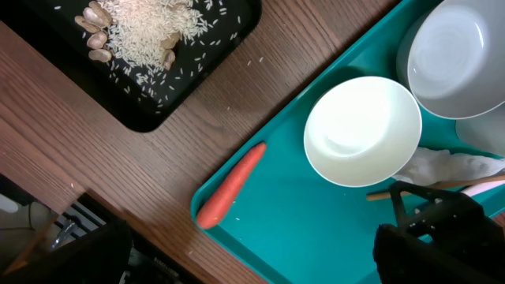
### How far is the orange carrot from the closed-fingertip point along each camera axis (x right, y down, z forward)? Report x, y, z in centimeters, measured from the fingertips.
(-4.9, 5.2, 22.0)

